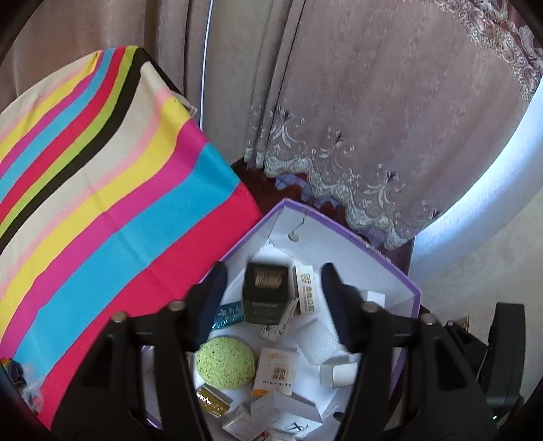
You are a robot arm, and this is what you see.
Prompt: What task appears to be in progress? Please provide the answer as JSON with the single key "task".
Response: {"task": "picking up or placing a small dark object at a container of assorted items"}

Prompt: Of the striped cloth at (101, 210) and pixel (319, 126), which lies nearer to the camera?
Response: The striped cloth at (101, 210)

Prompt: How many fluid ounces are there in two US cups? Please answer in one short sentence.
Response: There are 16 US fluid ounces in two US cups.

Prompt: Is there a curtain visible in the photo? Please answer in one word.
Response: Yes

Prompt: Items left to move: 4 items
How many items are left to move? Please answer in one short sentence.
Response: There are 4 items left to move.

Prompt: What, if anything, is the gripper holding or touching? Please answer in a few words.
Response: A small dark, box-like object

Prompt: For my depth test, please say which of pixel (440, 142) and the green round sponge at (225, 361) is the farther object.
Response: Pixel (440, 142)

